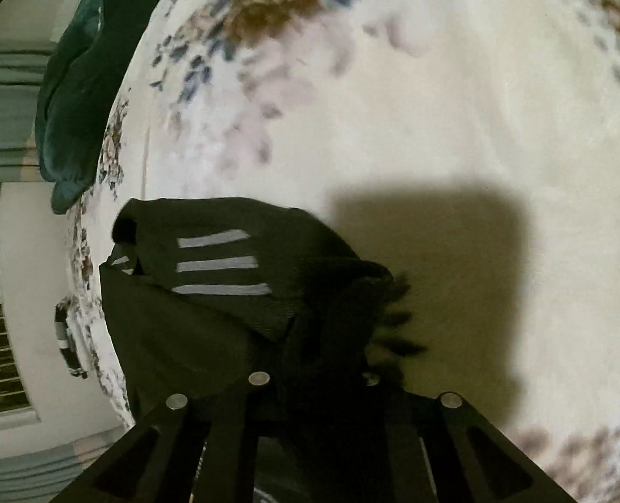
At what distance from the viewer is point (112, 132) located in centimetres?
39.5

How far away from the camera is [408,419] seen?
0.201ft

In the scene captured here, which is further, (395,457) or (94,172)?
(94,172)

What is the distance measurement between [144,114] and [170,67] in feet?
0.25

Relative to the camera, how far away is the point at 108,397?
0.52 meters

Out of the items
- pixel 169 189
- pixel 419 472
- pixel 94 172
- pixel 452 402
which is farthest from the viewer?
pixel 94 172

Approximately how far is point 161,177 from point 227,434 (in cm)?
25.1

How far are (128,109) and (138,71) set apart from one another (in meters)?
0.10

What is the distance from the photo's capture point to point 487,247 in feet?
0.30

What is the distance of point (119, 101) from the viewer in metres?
0.40

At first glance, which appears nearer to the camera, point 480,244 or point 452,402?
point 452,402

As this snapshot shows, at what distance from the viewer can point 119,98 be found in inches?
16.08

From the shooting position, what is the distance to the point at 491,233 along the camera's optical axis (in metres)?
0.09

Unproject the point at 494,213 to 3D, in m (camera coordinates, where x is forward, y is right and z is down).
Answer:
(0.088, 0.074, -0.016)

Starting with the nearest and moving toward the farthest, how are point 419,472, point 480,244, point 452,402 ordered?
1. point 419,472
2. point 452,402
3. point 480,244

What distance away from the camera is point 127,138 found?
0.32 m

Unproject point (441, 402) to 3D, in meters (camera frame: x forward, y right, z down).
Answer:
(0.066, 0.041, 0.047)

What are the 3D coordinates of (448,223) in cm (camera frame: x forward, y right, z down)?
(10.0, 5.7, -1.2)

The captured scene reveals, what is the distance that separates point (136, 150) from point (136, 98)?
0.447 feet

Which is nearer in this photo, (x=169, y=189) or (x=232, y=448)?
(x=232, y=448)

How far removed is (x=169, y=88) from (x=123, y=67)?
1.432 ft

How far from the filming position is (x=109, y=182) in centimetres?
36.9

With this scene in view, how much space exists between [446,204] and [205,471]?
122 millimetres
